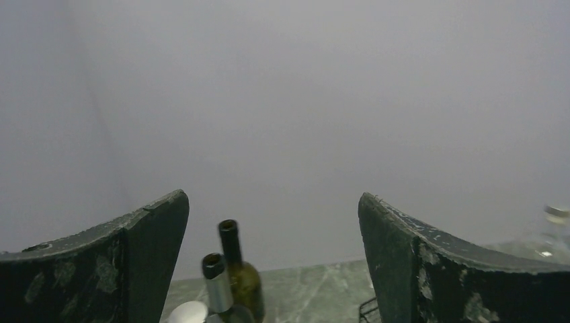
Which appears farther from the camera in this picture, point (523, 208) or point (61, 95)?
point (523, 208)

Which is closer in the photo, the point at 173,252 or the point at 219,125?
the point at 173,252

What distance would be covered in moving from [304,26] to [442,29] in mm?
277

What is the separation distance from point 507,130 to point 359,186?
1.188 feet

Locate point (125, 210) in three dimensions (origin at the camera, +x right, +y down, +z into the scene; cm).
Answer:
(-35.4, 10.4, 64.2)

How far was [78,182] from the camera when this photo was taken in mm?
498

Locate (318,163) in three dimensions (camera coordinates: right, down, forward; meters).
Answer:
(0.078, 0.000, 0.657)

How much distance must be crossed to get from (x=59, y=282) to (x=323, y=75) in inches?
22.91

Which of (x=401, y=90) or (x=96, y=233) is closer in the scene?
(x=96, y=233)

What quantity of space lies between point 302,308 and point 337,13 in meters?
0.60

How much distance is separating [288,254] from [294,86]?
0.41 meters

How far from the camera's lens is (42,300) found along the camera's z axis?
0.06 metres

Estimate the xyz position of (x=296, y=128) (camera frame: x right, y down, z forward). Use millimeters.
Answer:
(26, -74, 627)

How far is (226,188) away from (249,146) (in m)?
0.11

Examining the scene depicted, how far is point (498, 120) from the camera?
0.65 meters

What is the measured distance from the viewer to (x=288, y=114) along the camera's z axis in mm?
615

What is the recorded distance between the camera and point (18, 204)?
375 mm

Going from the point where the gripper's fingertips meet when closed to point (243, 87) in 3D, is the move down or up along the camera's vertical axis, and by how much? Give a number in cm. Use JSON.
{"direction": "up", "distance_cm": 17.1}

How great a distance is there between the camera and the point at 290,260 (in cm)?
73.7

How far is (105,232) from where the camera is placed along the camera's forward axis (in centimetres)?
9.0

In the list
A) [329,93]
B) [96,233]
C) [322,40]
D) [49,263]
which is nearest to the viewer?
[49,263]

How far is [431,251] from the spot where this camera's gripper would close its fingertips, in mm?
86

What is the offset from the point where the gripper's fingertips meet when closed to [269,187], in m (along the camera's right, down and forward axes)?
(-0.028, 0.038, 0.520)

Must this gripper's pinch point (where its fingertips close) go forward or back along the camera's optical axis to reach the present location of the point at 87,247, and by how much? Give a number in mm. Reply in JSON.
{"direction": "back", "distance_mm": 72}

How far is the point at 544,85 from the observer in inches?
24.76

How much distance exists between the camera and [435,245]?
0.265 feet

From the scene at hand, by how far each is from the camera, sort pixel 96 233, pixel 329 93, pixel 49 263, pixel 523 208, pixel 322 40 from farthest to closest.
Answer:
pixel 523 208
pixel 329 93
pixel 322 40
pixel 96 233
pixel 49 263
